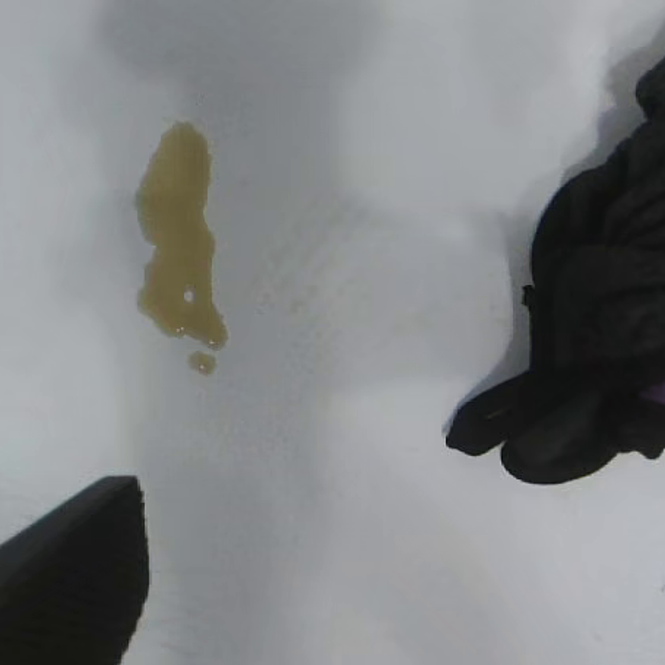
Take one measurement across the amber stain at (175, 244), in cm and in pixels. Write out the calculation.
True size ~ 7.6 cm
Edge pixels: (165, 131), (184, 337)
Size in pixels = sqrt((184 - 165)**2 + (337 - 131)**2) = 207 px
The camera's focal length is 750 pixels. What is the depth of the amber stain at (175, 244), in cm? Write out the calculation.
Distance = focal length * true size / size in pixels = 750 * 7.6 / 207 = 27.5 cm
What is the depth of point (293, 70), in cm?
25.9
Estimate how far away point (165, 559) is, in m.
0.299
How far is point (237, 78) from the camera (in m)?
0.266
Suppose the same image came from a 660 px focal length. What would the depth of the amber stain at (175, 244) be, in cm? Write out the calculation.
Distance = focal length * true size / size in pixels = 660 * 7.6 / 207 = 24.2 cm
